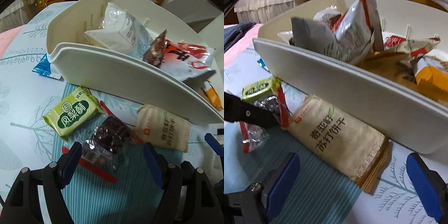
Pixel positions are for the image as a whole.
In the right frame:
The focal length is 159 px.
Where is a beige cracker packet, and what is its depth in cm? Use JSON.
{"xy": [336, 134], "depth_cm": 17.0}
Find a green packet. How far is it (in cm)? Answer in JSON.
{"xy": [256, 88], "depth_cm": 20.7}
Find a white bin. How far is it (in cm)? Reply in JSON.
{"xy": [378, 98], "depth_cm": 12.8}
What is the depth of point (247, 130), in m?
0.171
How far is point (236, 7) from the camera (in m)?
1.457
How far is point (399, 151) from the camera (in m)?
0.169
